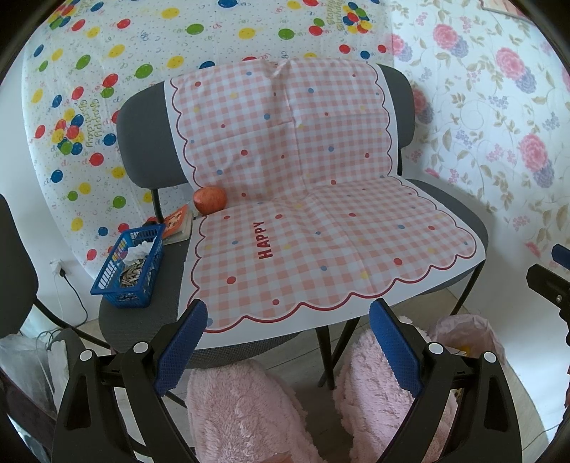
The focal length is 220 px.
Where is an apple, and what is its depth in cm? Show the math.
Location: (210, 199)
Edges: (194, 205), (226, 194)
Size in the image = sqrt((226 - 194)^2 + (205 - 194)^2) = 34 px
Physical size ≈ 7.9 cm
Distance = focal length * physical size / size in the image = 220 * 7.9 / 34 = 51.1 cm
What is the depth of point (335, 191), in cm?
51.8
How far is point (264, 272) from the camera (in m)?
0.33
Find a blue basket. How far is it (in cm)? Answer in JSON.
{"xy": [107, 282], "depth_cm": 27.5}
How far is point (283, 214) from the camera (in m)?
0.44
